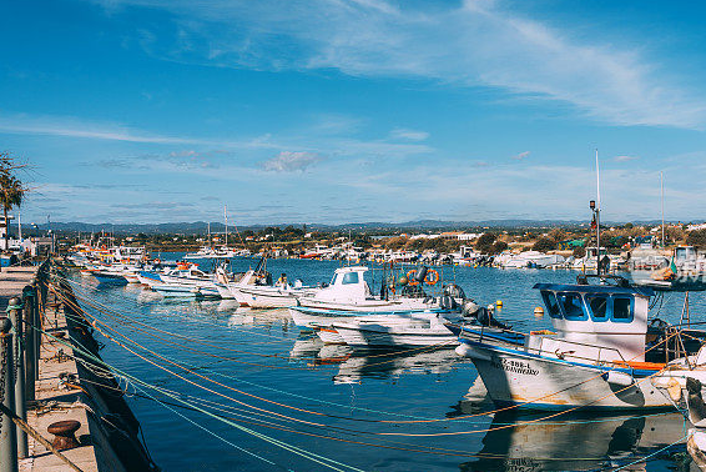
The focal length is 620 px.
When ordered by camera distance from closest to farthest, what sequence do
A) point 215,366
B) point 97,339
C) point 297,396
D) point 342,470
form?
point 342,470
point 297,396
point 215,366
point 97,339

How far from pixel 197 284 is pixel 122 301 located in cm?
632

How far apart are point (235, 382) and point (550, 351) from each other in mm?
11534

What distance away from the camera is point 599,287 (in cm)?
1805

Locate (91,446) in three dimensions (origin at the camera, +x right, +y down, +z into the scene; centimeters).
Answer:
(-383, 311, 944)

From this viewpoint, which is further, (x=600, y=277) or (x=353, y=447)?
(x=600, y=277)

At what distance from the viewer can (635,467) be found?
45.2 ft

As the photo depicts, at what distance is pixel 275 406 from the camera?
19.2 m

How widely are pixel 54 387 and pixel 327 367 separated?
1464 centimetres

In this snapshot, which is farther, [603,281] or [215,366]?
[215,366]

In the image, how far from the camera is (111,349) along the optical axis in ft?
101

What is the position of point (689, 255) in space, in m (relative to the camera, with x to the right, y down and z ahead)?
(41.69, 2.40, 74.19)

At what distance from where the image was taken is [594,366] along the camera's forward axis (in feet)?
55.3

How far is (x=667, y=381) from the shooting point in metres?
12.2

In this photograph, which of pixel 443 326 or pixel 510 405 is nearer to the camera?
pixel 510 405

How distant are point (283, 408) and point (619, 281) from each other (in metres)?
11.0

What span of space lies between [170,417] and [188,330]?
67.2 ft

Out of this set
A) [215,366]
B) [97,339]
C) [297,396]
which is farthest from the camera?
[97,339]

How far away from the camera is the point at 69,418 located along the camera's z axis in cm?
1067

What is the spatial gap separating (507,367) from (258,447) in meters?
7.49

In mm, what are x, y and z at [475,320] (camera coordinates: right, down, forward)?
(5620, 3864, 28025)

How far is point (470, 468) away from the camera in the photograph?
45.9ft

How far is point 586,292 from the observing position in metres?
18.1
